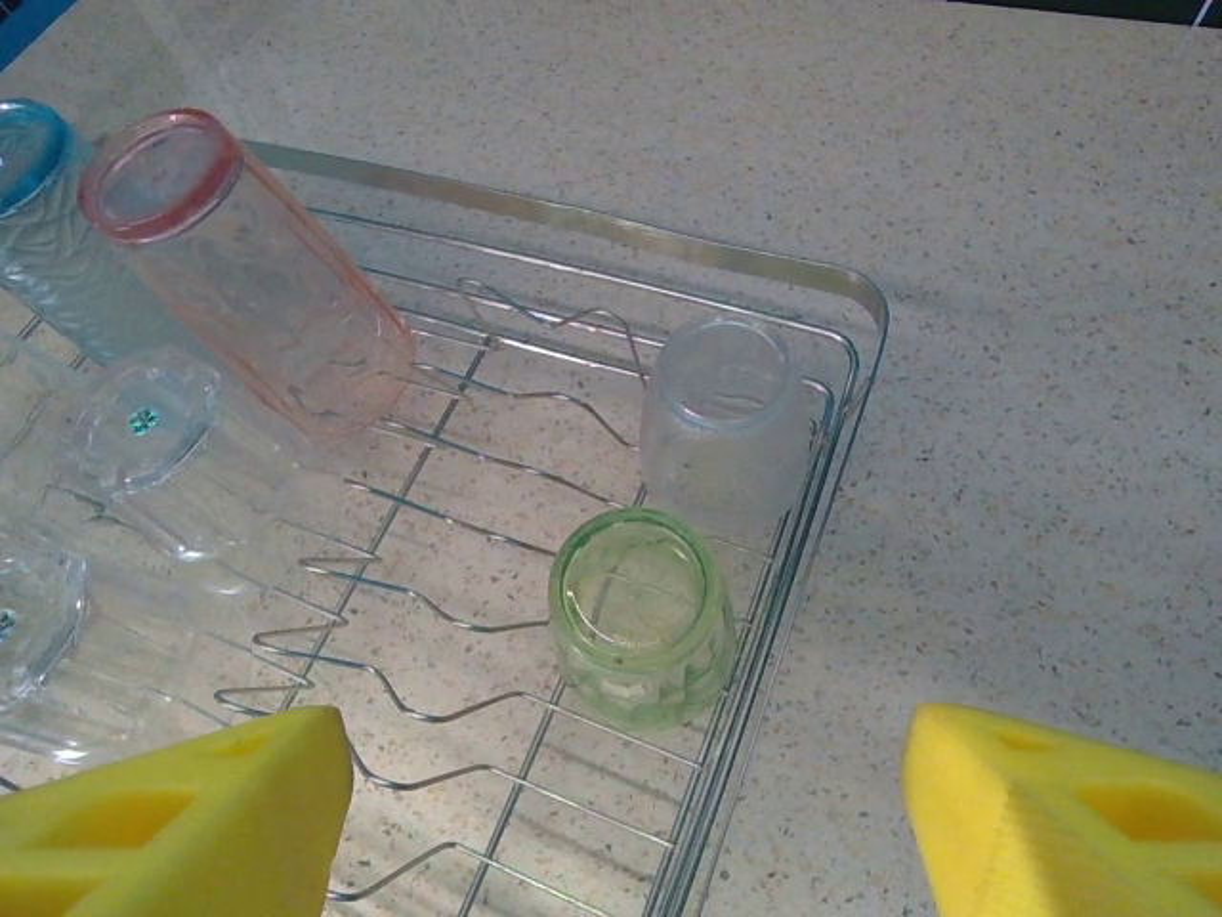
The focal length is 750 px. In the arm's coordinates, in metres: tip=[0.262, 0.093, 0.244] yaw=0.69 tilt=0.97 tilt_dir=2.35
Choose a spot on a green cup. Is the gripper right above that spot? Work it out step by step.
Green cup: pixel (646, 610)
Going straight down, the gripper lands at: (699, 833)
Error right in the image ≈ -0.009 m
Error up in the image ≈ 0.059 m
Image right, in the arm's axes = (cos(yaw), sin(yaw)) = (cos(0.69), sin(0.69)) = (0.771, 0.637)
Image up, in the arm's axes = (-sin(yaw), cos(yaw)) = (-0.637, 0.771)
Move = error right * image right + error up * image up = -0.009 * (0.771, 0.637) + 0.059 * (-0.637, 0.771) = (-0.045, 0.040) m
Goal = tip + move = (0.262, 0.093) + (-0.045, 0.040) = (0.217, 0.133) m
Length of the move = sqrt((-0.045)^2 + 0.040^2) = 0.060 m
Lined up (within 0.02 m)? 0.060 >= 0.02, so no
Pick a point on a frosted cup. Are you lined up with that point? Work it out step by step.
Frosted cup: pixel (716, 419)
Going straight down, the gripper lands at: (699, 833)
Error right in the image ≈ 0.018 m
Error up in the image ≈ 0.124 m
Image right, in the arm's axes = (cos(yaw), sin(yaw)) = (cos(0.69), sin(0.69)) = (0.771, 0.637)
Image up, in the arm's axes = (-sin(yaw), cos(yaw)) = (-0.637, 0.771)
Move = error right * image right + error up * image up = 0.018 * (0.771, 0.637) + 0.124 * (-0.637, 0.771) = (-0.065, 0.107) m
Goal = tip + move = (0.262, 0.093) + (-0.065, 0.107) = (0.197, 0.200) m
Length of the move = sqrt((-0.065)^2 + 0.107^2) = 0.125 m
Lined up (within 0.02 m)? 0.125 >= 0.02, so no
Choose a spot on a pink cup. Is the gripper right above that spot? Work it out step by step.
Pink cup: pixel (247, 266)
Going straight down, the gripper lands at: (699, 833)
Error right in the image ≈ -0.159 m
Error up in the image ≈ 0.195 m
Image right, in the arm's axes = (cos(yaw), sin(yaw)) = (cos(0.69), sin(0.69)) = (0.771, 0.637)
Image up, in the arm's axes = (-sin(yaw), cos(yaw)) = (-0.637, 0.771)
Move = error right * image right + error up * image up = -0.159 * (0.771, 0.637) + 0.195 * (-0.637, 0.771) = (-0.247, 0.049) m
Goal = tip + move = (0.262, 0.093) + (-0.247, 0.049) = (0.015, 0.142) m
Length of the move = sqrt((-0.247)^2 + 0.049^2) = 0.252 m
Lined up (within 0.02 m)? 0.252 >= 0.02, so no
